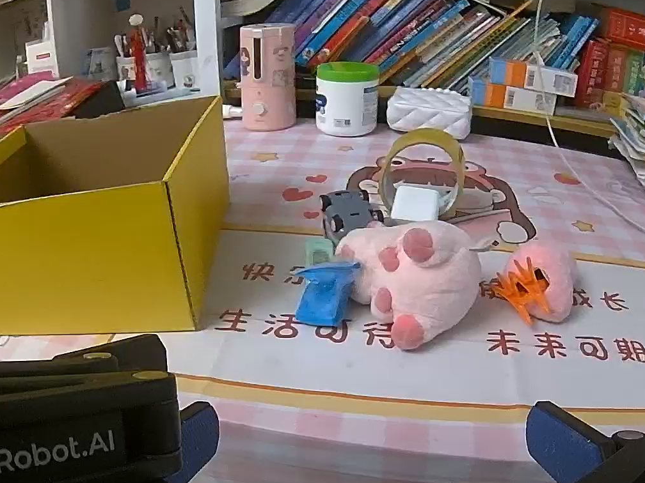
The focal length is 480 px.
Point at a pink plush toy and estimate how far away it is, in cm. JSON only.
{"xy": [420, 283], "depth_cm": 31.1}
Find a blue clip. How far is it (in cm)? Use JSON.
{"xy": [324, 293], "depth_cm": 33.5}
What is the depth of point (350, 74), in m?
0.621
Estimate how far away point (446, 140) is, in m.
0.448
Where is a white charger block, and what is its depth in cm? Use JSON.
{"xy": [414, 205], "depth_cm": 44.1}
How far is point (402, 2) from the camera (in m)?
0.699
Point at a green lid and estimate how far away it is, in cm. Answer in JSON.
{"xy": [347, 71], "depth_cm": 62.1}
